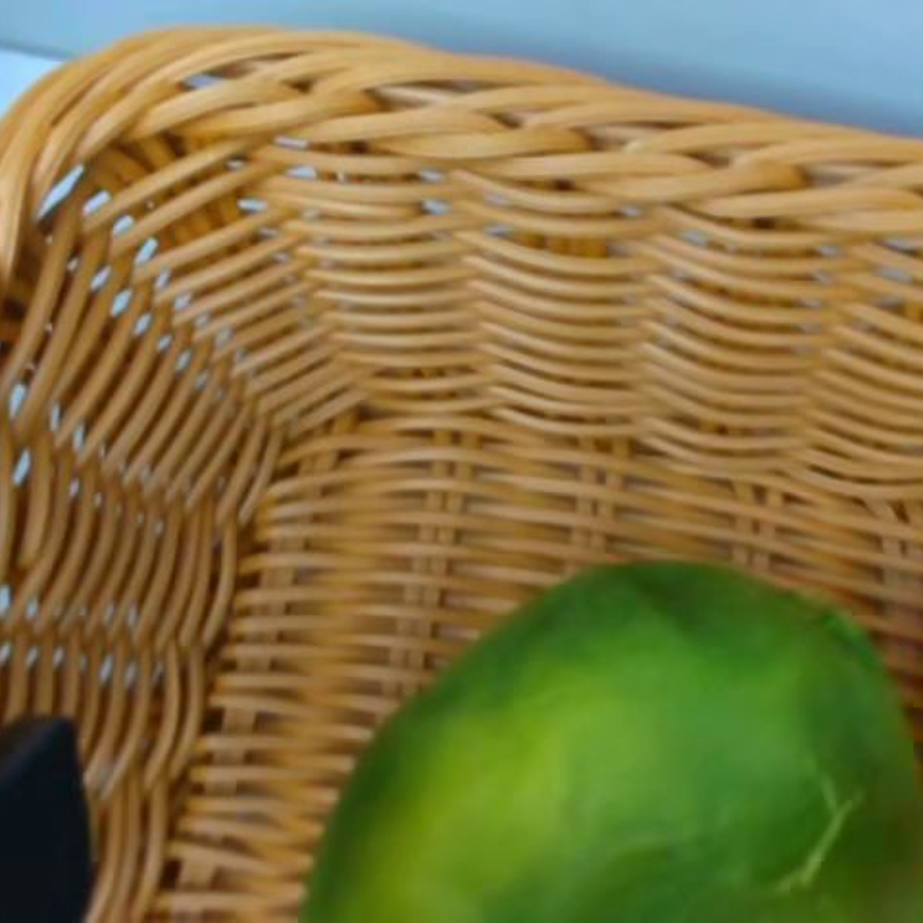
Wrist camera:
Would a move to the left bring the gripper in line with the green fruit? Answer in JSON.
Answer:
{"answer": false}
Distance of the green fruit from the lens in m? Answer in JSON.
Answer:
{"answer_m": 0.123}
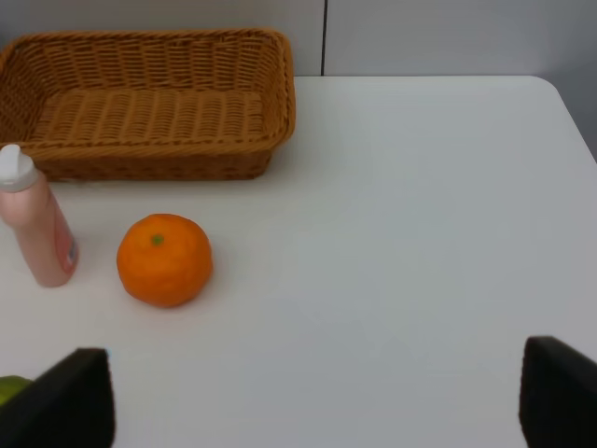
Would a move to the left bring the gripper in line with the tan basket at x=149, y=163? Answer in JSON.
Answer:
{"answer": true}
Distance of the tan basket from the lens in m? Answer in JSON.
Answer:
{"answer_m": 0.508}
